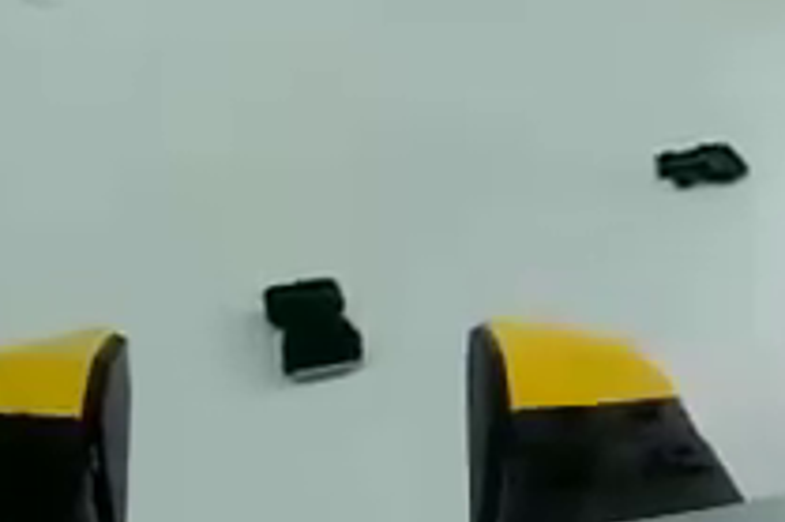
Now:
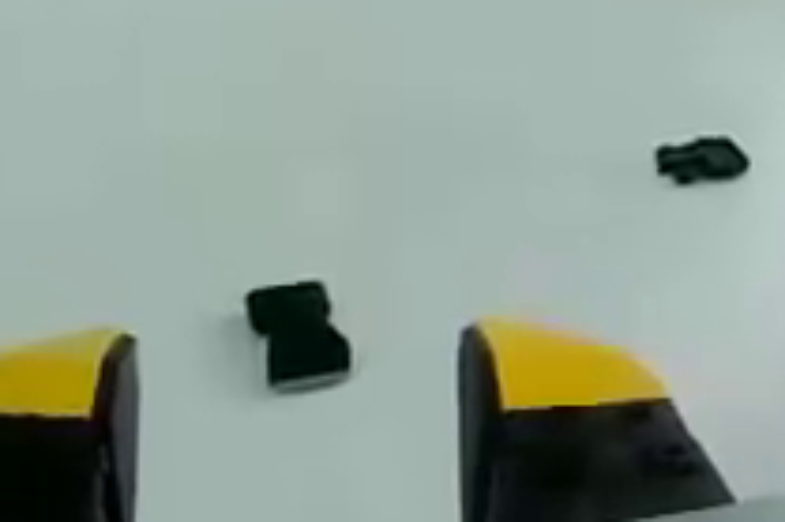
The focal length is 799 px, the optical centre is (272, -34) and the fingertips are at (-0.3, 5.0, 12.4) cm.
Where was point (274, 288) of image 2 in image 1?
[290, 285]
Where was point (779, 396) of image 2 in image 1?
out of view
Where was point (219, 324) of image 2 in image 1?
[238, 318]
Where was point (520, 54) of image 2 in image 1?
[528, 68]
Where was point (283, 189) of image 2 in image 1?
[291, 199]
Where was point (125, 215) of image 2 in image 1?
[146, 220]
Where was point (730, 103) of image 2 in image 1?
[734, 112]
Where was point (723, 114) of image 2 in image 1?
[725, 122]
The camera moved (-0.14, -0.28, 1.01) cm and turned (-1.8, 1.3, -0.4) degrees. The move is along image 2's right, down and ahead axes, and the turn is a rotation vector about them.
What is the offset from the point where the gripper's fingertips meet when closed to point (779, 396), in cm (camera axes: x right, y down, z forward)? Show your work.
Match in image 1: out of view, so can't triangulate
Estimated depth ≈ 14.2 cm
Right of the camera ≈ 12.2 cm
Down from the camera ≈ 10.3 cm
From the fingertips = (right, down, depth) − fingertips = (12.2, 10.3, 14.2) − (-0.3, 5.0, 12.4) = (12.5, 5.3, 1.8) cm
Between the fingers? no
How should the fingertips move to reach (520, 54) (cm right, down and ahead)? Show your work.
Match in image 1: (528, 68)
Lens distortion: too large to triangulate
Estimated depth ≈ 33.0 cm
Right of the camera ≈ 10.6 cm
Down from the camera ≈ 3.8 cm
From the fingertips = (right, down, depth) − fingertips = (10.6, 3.8, 33.0) − (-0.3, 5.0, 12.4) = (10.9, -1.2, 20.6) cm
Between the fingers? no
